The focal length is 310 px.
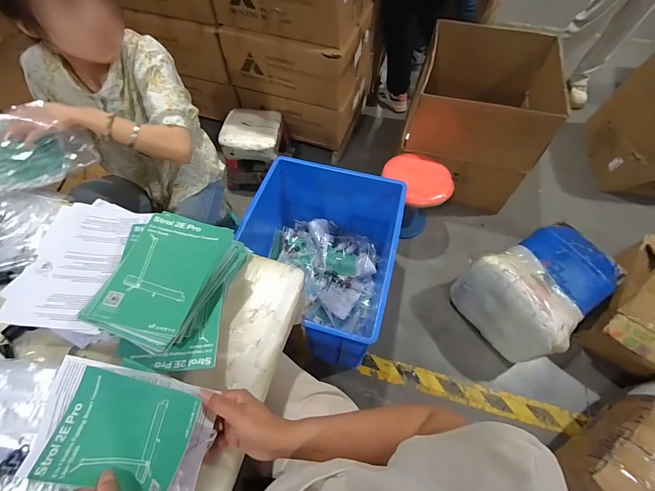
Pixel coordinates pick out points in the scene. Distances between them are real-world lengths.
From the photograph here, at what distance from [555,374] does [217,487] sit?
126.7 cm

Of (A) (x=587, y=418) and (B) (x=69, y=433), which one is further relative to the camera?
(A) (x=587, y=418)

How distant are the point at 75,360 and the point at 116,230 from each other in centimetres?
24.5

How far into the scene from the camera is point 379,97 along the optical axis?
6.346 feet

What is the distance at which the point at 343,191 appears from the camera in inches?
50.41

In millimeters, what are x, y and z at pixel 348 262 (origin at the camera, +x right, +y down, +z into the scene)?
(87, 73, 1290)

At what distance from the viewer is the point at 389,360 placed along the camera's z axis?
1169 mm

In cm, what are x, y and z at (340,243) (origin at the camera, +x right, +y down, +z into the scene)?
(5.3, -0.7, 130.4)

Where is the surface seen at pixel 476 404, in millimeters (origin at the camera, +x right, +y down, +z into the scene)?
(537, 575, 1107)

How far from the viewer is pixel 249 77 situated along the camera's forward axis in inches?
55.75

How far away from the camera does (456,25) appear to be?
1.482m

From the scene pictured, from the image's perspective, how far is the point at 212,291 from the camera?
1.495 feet

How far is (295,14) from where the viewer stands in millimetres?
1167

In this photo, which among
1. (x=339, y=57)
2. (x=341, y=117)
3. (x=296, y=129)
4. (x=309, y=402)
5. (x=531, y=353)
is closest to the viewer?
(x=309, y=402)

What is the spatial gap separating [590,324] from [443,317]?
0.521 meters

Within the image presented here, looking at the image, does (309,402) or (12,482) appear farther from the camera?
(309,402)

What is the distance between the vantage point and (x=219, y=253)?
1.512ft

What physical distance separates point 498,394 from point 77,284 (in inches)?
51.19

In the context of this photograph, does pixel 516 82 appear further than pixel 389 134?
No

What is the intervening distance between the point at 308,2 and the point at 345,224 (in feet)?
2.665

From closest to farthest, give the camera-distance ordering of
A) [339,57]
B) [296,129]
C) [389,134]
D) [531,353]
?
[531,353] → [339,57] → [296,129] → [389,134]

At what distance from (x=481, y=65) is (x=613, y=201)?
932mm

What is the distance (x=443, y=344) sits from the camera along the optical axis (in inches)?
51.06
